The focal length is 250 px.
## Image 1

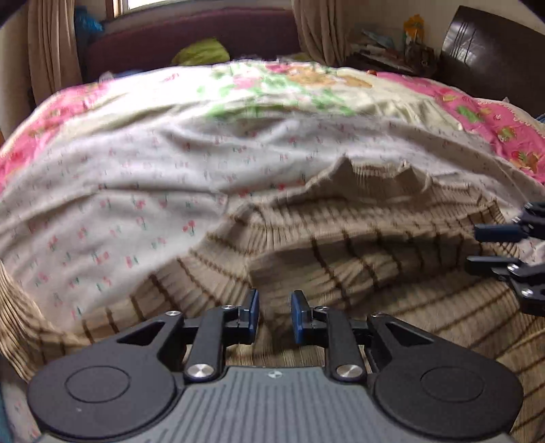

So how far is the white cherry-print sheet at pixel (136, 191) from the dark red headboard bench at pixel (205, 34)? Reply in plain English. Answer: Straight-line distance, the white cherry-print sheet at pixel (136, 191) to the dark red headboard bench at pixel (205, 34): 1.800m.
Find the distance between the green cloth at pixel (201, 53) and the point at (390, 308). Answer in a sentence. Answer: The distance from the green cloth at pixel (201, 53) to the point at (390, 308) is 1.780m.
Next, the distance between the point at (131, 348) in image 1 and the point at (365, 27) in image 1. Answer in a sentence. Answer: The distance separating the point at (131, 348) in image 1 and the point at (365, 27) in image 1 is roughly 2.228m.
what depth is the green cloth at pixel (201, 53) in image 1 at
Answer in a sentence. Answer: The camera sees the green cloth at pixel (201, 53) in image 1 at a depth of 1.298m.
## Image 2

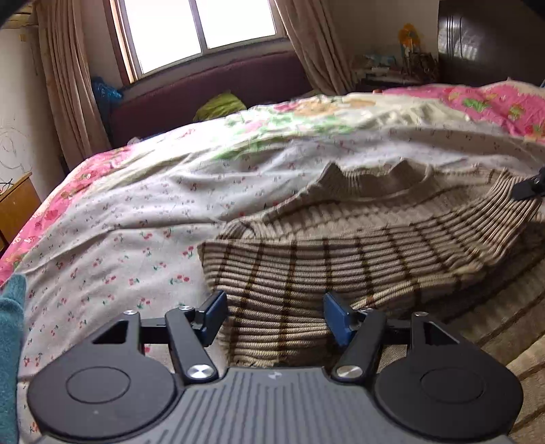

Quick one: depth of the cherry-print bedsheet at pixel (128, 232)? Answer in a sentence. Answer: The scene depth at the cherry-print bedsheet at pixel (128, 232) is 0.281m.
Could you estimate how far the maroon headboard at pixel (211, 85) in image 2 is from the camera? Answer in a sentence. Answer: Measured from the camera, the maroon headboard at pixel (211, 85) in image 2 is 1.659m away.
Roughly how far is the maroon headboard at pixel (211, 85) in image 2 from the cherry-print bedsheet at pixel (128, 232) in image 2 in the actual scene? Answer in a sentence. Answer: The maroon headboard at pixel (211, 85) in image 2 and the cherry-print bedsheet at pixel (128, 232) in image 2 sit about 1.822m from each other.
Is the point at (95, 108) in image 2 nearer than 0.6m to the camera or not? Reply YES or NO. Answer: NO
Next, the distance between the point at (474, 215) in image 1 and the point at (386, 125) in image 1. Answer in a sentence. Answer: Going straight from the point at (474, 215) in image 1 to the point at (386, 125) in image 1 covers 0.259m.
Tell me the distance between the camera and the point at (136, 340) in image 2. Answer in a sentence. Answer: The point at (136, 340) in image 2 is at a depth of 0.070m.
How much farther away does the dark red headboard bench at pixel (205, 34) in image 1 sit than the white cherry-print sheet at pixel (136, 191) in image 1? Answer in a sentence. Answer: The difference in camera distance, the dark red headboard bench at pixel (205, 34) in image 1 minus the white cherry-print sheet at pixel (136, 191) in image 1, is 1.085m.
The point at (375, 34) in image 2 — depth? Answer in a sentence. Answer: The point at (375, 34) in image 2 sits 1.447m from the camera.
